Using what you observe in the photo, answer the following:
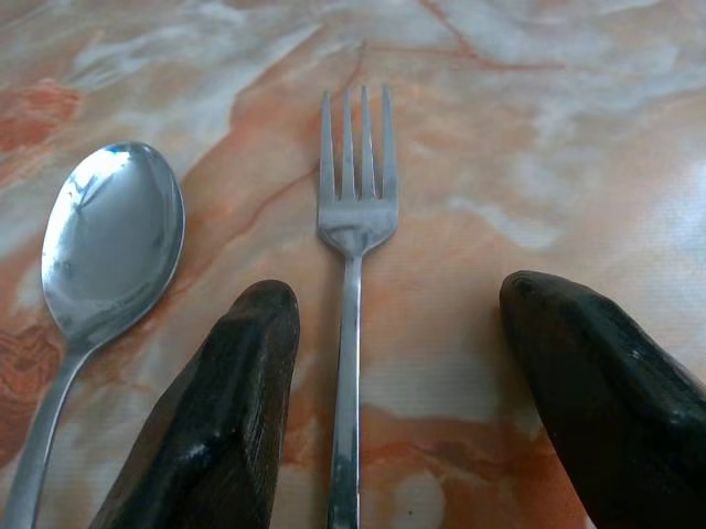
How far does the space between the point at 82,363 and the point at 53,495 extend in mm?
28

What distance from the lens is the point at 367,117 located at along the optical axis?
14.9 cm

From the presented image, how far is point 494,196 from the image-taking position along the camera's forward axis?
124 mm

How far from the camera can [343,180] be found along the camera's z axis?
5.25 inches

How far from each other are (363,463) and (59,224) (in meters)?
0.095

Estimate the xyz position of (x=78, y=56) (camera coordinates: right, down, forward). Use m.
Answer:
(-0.120, -0.090, 0.194)

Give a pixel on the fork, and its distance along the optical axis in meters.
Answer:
(350,277), 0.113 meters

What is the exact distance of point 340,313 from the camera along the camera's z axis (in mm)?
110

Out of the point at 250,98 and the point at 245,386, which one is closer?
the point at 245,386

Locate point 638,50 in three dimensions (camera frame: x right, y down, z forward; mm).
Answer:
(98, -73, 154)

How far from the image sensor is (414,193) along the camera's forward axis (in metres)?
0.128

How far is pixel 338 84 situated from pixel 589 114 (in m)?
0.084

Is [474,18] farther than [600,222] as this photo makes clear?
Yes

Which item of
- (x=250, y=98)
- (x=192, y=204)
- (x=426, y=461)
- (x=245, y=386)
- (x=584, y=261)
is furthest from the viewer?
(x=250, y=98)

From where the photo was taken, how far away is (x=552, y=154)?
0.430ft

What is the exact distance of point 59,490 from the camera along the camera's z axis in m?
0.093

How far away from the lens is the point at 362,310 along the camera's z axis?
10.9 centimetres

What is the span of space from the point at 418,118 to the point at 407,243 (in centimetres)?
5.1
